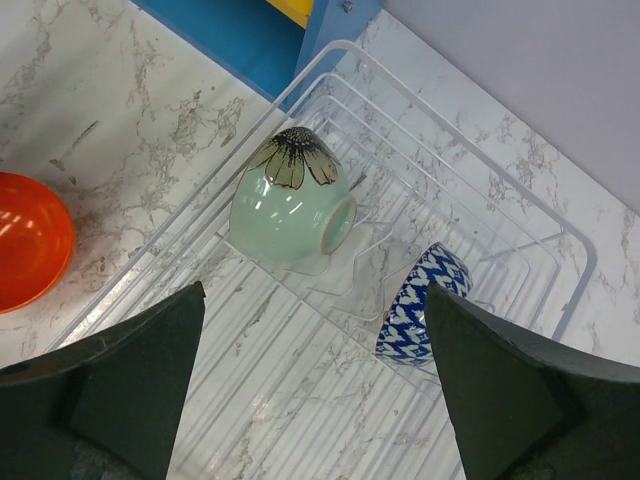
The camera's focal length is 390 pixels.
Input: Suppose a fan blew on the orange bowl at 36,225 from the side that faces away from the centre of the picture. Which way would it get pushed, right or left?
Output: right
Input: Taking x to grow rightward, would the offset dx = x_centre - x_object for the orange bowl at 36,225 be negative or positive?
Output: positive
